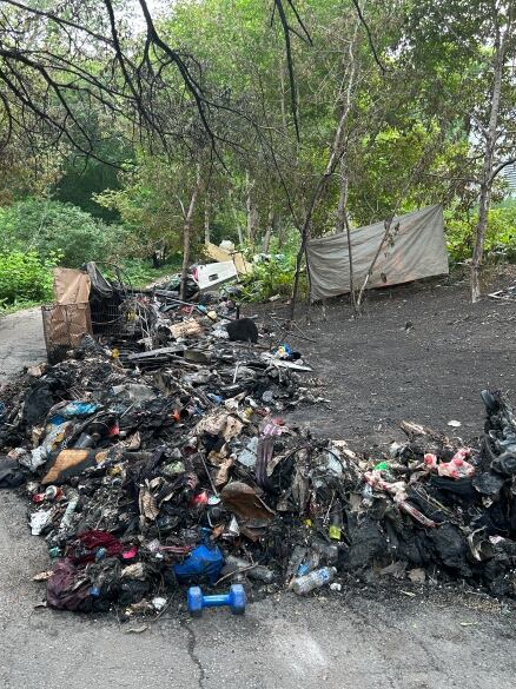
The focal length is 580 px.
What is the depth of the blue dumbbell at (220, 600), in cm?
345.9
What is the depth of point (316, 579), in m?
3.592
